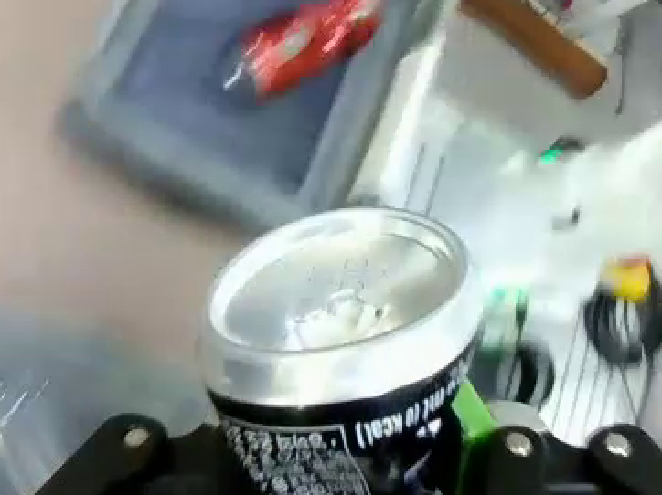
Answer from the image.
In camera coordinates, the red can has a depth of 21.3 inches.
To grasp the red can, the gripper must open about 2.3 inches.
